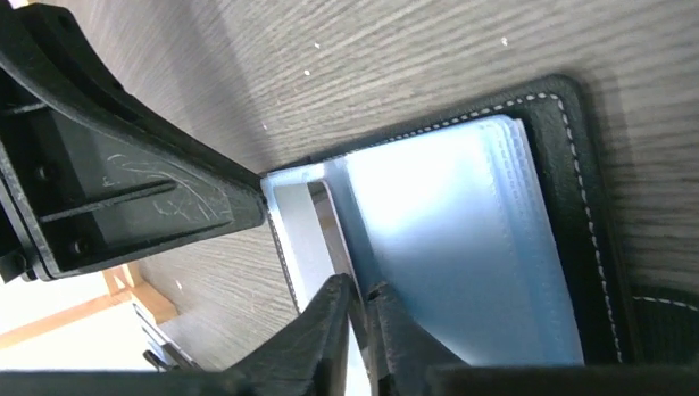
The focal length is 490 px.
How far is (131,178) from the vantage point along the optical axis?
0.186 metres

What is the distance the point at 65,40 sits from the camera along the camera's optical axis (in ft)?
0.661

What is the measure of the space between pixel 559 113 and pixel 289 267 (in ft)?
0.434

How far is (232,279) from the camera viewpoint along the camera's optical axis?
30.9 centimetres

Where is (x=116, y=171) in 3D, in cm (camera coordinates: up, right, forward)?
(1.0, -8.6, 18.5)

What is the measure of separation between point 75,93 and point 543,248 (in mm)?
166

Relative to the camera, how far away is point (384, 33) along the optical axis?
0.126m

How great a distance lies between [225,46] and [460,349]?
0.500 ft

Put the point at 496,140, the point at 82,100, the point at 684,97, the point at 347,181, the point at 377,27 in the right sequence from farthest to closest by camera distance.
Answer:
the point at 82,100
the point at 347,181
the point at 377,27
the point at 496,140
the point at 684,97

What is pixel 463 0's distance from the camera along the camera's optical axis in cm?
10.4

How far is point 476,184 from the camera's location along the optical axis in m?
0.108

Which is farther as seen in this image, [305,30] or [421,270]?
[305,30]

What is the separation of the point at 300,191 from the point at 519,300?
88mm

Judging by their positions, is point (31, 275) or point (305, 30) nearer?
point (305, 30)

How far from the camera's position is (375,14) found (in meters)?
0.128

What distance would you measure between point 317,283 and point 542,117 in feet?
0.355

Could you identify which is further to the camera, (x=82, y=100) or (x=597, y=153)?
(x=82, y=100)

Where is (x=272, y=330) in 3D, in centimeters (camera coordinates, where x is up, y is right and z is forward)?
(-7.5, -4.3, 27.5)

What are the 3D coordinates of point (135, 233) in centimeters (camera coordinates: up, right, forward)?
(-1.4, -8.3, 19.2)

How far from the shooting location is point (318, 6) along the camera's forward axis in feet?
0.479

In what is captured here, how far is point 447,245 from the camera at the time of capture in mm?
120

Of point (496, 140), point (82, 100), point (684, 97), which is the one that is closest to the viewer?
point (684, 97)

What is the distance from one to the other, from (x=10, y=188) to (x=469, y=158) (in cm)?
15.9
